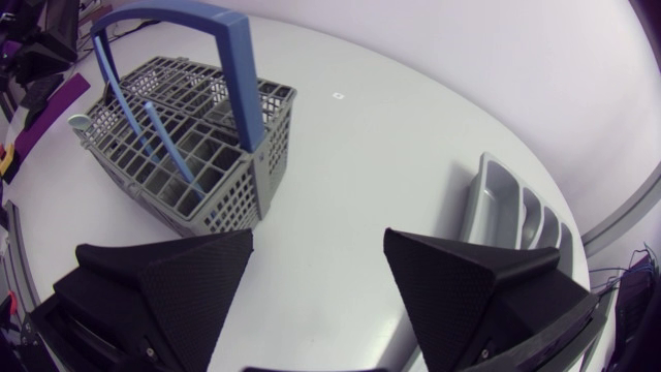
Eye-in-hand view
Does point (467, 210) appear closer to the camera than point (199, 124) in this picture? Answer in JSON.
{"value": false}
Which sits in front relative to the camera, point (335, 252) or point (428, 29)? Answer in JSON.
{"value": "point (335, 252)"}
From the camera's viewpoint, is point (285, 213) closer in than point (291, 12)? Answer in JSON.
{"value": true}
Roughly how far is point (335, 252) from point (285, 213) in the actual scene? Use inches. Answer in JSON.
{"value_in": 2.8}
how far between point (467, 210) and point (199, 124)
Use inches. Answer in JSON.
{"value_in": 13.2}
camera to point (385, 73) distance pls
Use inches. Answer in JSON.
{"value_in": 19.0}
